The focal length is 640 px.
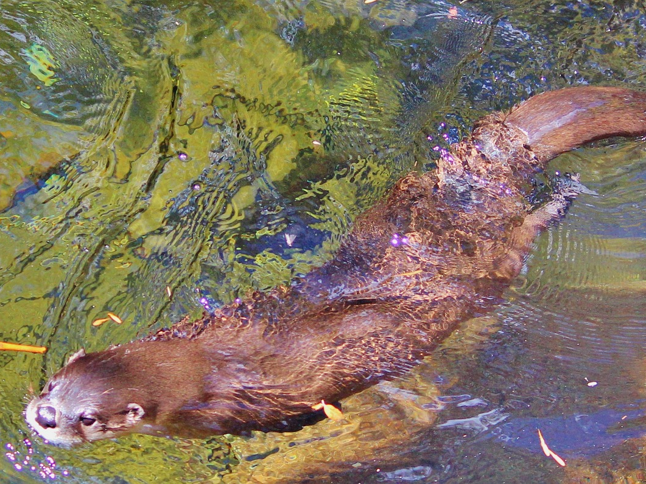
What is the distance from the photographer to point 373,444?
3316 millimetres

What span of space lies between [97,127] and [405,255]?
183cm

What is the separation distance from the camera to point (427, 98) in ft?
12.8

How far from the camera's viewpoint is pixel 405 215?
3512mm

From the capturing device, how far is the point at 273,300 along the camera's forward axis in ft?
10.9

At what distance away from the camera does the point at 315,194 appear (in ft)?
12.1

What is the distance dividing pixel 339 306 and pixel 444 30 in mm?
1903

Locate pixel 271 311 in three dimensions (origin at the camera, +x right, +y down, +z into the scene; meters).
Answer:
(-0.26, 0.35, 3.25)

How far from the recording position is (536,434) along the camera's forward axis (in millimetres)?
3374

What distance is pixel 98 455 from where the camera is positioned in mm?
3173

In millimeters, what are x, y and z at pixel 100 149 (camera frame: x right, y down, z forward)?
(-1230, -513, 3528)

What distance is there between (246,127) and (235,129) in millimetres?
65

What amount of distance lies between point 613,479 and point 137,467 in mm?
2457

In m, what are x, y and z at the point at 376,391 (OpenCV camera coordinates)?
(0.27, 0.77, 3.32)

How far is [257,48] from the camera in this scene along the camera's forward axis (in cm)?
375

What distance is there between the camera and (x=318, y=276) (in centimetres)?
343

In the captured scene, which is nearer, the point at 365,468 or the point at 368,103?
the point at 365,468

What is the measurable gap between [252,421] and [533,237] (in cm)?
179

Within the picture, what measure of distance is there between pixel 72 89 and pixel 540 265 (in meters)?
2.75
